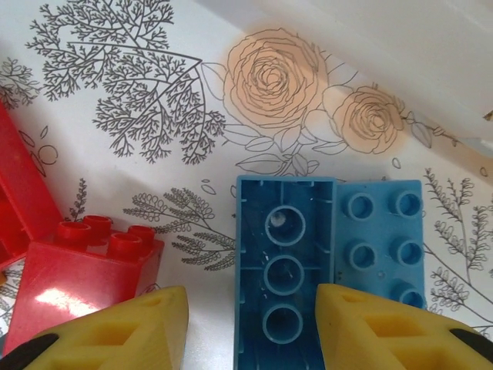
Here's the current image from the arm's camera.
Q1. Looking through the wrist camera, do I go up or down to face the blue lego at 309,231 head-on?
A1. Direction: up.

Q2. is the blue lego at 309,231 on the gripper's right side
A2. Yep

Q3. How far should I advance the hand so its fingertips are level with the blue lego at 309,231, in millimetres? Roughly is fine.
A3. 16 millimetres along the approach axis.

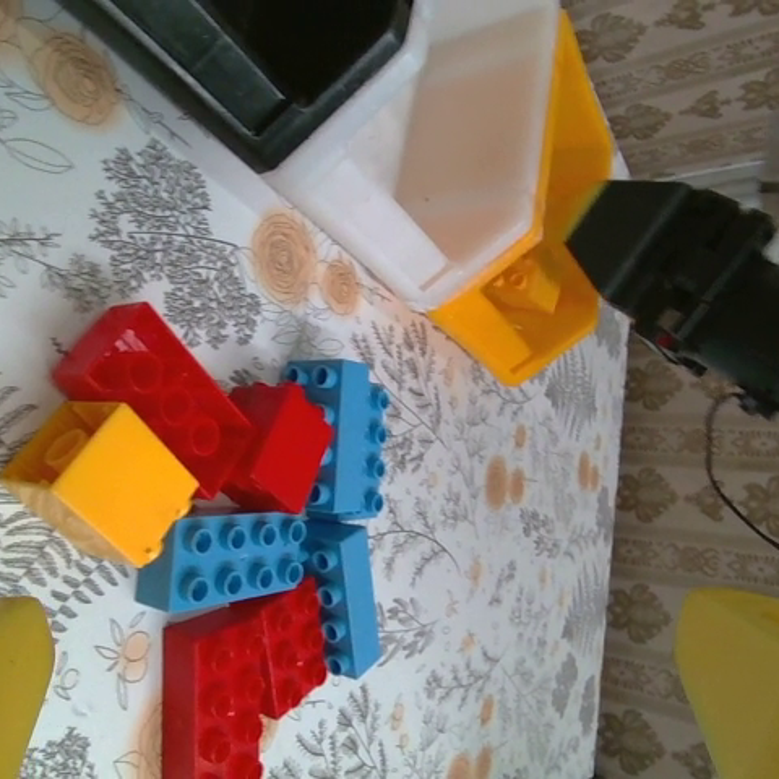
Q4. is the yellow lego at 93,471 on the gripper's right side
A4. Nope

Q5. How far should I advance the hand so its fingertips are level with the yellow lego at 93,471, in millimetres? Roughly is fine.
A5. 75 millimetres along the approach axis.

